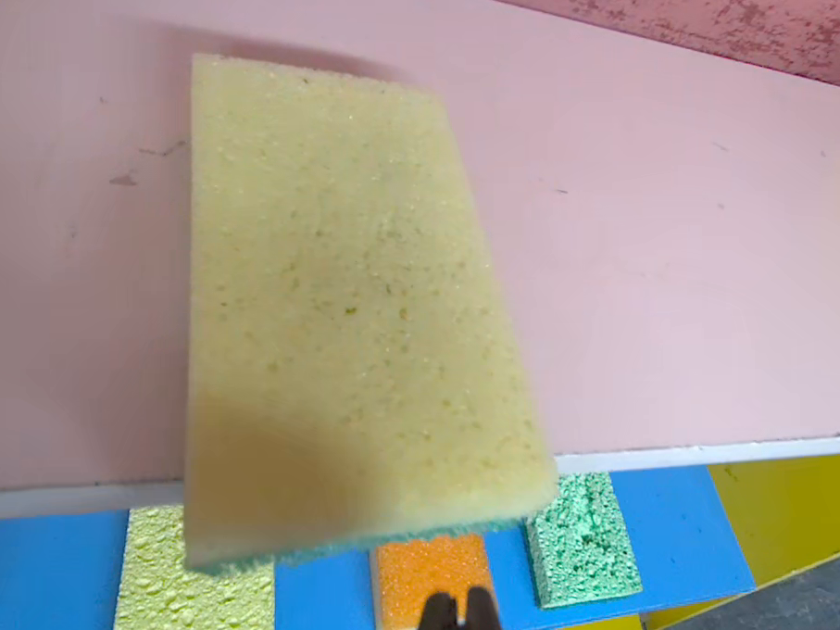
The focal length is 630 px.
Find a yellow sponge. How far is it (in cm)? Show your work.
Pixel: (338, 293)
Opposite edges: (191, 314), (510, 320)
Size in the image = sqrt((510 - 191)**2 + (320 - 314)**2) = 319 px
Physical size ~ 6.8 cm
Distance from the camera = focal length * physical size / size in the image = 630 * 6.8 / 319 = 13.4 cm
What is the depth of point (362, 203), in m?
0.150
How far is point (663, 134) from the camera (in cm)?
26.4
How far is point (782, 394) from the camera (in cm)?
19.6
